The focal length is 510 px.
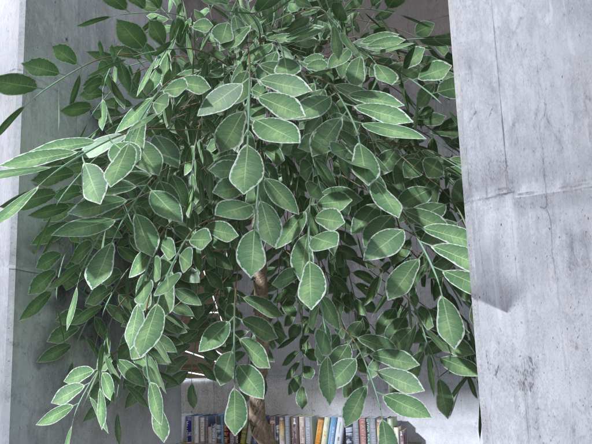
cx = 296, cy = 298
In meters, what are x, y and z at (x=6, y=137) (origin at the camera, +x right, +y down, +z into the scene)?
(-0.52, -0.29, 0.91)

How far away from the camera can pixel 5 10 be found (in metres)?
0.95

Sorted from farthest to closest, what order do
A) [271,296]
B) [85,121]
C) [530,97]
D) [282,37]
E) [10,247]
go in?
[271,296], [85,121], [10,247], [282,37], [530,97]

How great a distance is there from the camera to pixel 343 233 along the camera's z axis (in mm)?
1346

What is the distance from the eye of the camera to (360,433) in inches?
147

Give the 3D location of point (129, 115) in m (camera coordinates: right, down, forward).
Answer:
(-0.24, -0.26, 0.72)

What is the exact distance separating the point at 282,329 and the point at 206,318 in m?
0.22

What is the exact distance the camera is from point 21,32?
0.93 meters

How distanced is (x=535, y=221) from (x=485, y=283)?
9 cm

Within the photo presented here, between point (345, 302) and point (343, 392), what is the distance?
9.3 inches

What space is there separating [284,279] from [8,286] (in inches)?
20.2

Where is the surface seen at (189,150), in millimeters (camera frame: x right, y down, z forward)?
(-181, -252, 866)

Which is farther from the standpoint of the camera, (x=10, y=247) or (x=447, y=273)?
(x=10, y=247)

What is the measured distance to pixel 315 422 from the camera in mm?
3969

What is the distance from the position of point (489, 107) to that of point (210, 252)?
740mm

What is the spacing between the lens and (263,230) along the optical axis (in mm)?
667

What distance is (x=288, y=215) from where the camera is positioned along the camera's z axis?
4.47m

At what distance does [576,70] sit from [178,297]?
0.76m

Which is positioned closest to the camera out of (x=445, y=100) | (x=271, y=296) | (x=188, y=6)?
(x=271, y=296)

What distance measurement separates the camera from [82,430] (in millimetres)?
983

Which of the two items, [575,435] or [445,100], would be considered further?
[445,100]

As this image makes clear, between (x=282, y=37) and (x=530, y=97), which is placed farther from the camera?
(x=282, y=37)

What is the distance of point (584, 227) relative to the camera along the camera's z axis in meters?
0.55
